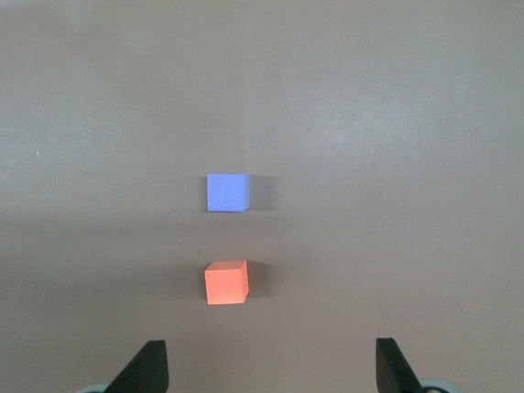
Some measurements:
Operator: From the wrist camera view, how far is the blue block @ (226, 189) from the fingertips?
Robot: ~43.1 centimetres
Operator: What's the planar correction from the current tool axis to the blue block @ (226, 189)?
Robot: 9.6 centimetres left and 5.5 centimetres up
